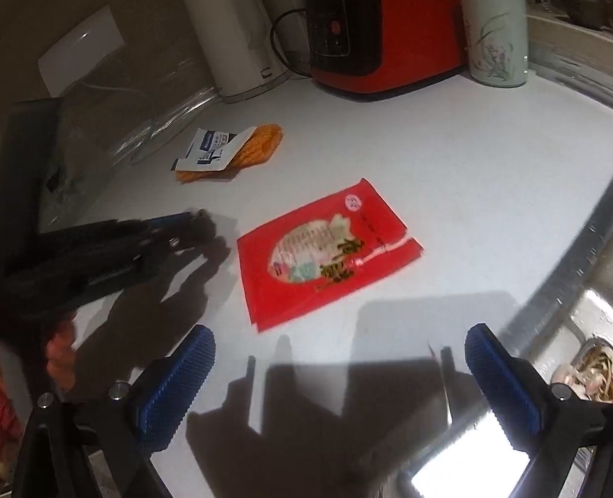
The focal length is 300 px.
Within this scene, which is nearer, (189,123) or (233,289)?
(233,289)

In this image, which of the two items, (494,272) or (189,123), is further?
(189,123)

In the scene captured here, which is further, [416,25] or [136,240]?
[416,25]

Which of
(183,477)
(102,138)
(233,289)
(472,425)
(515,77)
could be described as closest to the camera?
(472,425)

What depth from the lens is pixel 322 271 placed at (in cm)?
19.4

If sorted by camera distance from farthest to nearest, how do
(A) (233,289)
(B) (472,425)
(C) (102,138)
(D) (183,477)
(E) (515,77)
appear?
(C) (102,138)
(E) (515,77)
(A) (233,289)
(D) (183,477)
(B) (472,425)

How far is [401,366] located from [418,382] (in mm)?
13

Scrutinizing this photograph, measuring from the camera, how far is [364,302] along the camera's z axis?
172mm

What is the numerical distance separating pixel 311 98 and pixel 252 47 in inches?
6.37

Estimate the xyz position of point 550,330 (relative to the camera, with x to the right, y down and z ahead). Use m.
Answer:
(0.133, 0.047, 0.123)

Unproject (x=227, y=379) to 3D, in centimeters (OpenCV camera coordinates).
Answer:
(-5.0, 7.9, 17.0)

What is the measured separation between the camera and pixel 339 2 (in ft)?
0.863

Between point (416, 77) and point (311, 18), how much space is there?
17.3 cm

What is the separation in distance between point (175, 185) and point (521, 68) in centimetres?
46.2

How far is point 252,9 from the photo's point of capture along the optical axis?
1.228 feet

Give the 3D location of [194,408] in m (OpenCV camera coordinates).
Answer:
(-0.073, 0.099, 0.163)

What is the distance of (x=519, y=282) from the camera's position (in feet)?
0.466

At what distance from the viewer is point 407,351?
145 mm

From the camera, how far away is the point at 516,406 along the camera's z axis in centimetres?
6.2

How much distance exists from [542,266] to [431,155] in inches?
5.37

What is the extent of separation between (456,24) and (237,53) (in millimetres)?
351

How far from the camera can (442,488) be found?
0.319 ft

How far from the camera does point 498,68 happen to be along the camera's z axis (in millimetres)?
260
